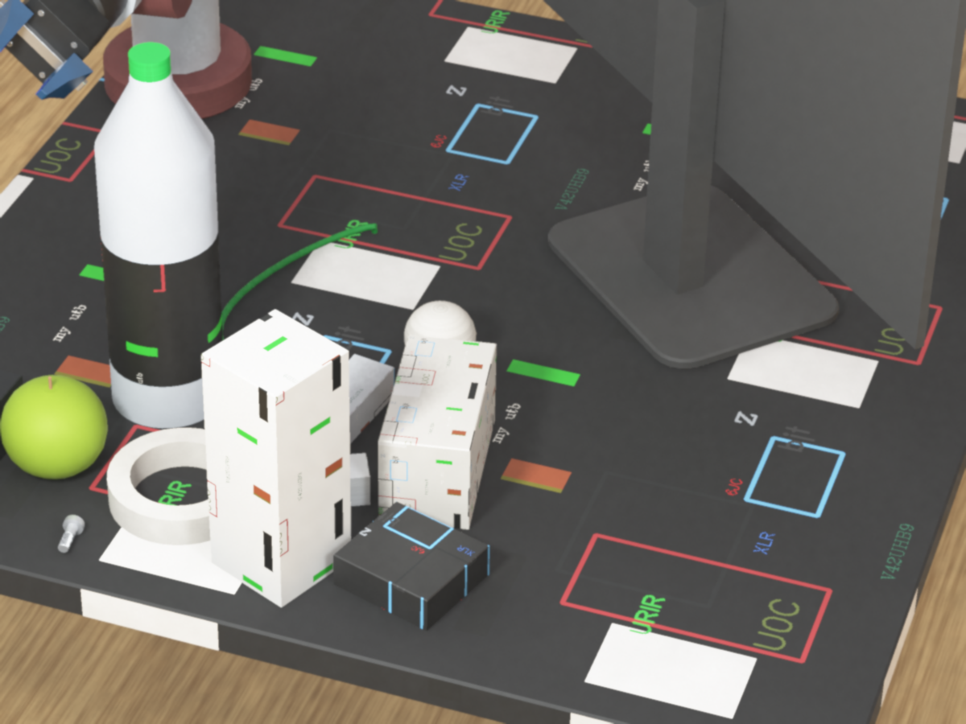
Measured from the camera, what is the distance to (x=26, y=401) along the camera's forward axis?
2258 mm

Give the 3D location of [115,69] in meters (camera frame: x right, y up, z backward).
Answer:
(-0.326, 0.260, -2.699)

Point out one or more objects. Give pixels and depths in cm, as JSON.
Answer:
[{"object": "box", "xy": [438, 429], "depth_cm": 223.0}]

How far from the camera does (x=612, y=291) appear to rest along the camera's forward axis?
248.5 centimetres

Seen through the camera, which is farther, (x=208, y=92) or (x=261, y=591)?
(x=208, y=92)

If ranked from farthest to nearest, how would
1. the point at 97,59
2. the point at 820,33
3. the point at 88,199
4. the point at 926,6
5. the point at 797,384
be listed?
1. the point at 97,59
2. the point at 88,199
3. the point at 797,384
4. the point at 820,33
5. the point at 926,6

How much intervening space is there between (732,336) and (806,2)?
32.5cm

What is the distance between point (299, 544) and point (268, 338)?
155mm

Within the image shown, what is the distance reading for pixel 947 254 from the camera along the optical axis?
2.553 metres

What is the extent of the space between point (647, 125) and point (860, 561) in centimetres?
60.4

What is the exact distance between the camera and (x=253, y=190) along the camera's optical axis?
8.570 feet

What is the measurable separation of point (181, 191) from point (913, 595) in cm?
60.9

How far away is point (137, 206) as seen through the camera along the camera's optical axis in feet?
7.297

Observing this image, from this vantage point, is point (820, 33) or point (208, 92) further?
point (208, 92)

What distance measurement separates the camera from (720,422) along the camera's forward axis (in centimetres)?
236.5

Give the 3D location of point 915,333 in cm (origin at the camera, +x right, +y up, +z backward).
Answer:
(31.6, 2.1, -221.7)

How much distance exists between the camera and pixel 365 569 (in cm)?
217.5

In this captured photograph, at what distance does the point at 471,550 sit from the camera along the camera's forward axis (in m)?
2.193
